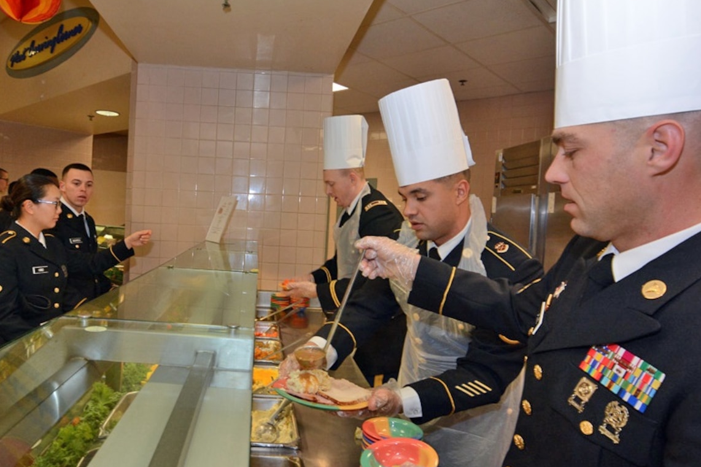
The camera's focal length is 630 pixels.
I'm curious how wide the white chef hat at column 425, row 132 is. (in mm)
Just about 208 mm.
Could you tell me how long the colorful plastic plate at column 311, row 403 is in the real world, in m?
Maybe 0.230 m.
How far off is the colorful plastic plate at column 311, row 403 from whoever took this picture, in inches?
About 57.3 in.
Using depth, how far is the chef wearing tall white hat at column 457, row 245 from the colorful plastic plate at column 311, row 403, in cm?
The distance is about 62.0 cm.
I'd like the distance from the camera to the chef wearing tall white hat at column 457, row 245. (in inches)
That's 68.2 in.
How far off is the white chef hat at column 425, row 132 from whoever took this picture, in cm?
Roughly 176.9 cm.
